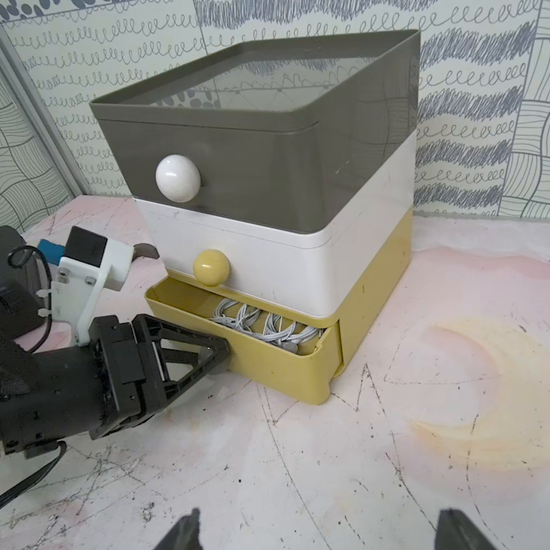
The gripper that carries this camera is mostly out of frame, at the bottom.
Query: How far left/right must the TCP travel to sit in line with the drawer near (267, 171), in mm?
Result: From here, 32 millimeters to the left.
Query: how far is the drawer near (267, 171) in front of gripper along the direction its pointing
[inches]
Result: 7 inches along the approach axis.
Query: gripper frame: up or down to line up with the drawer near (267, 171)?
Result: Go up.
